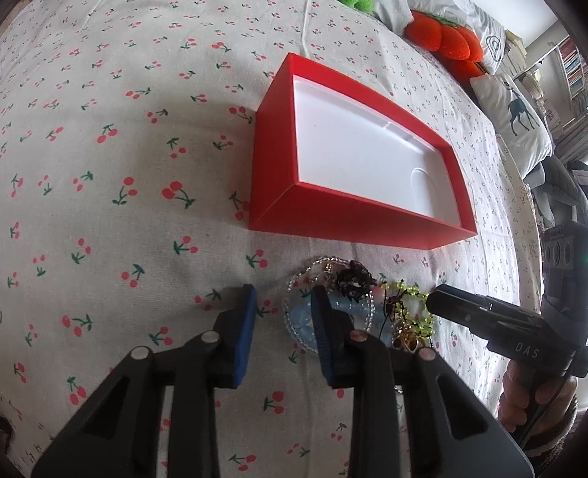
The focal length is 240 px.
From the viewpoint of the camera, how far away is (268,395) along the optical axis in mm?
105

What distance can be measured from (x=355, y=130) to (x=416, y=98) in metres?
0.265

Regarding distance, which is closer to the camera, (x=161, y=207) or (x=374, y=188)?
(x=161, y=207)

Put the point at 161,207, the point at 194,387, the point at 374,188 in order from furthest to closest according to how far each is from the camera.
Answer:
the point at 374,188
the point at 161,207
the point at 194,387

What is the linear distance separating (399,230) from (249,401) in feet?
0.427

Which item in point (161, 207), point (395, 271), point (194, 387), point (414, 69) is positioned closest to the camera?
point (194, 387)

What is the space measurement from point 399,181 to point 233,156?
0.365 ft

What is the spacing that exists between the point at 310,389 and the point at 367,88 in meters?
0.191

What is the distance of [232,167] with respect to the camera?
12.8 centimetres

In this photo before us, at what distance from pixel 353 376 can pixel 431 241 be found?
0.139 metres

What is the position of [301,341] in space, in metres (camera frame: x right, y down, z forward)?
(0.005, 0.057, 0.123)

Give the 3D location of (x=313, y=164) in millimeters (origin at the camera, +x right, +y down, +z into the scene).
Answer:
(10, -37, 114)

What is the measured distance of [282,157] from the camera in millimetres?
93

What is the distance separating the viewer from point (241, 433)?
90 mm

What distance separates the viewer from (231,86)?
0.474 ft

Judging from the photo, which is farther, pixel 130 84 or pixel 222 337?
pixel 130 84

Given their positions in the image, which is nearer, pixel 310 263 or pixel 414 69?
pixel 310 263

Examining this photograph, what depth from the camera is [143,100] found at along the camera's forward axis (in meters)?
0.112

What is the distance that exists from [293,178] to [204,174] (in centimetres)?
6.4

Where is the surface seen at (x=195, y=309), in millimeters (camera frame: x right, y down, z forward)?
(-47, 34, 101)

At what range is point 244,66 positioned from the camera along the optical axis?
15.2 cm

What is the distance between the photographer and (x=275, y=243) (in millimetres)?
130

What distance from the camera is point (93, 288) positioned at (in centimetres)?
8.0
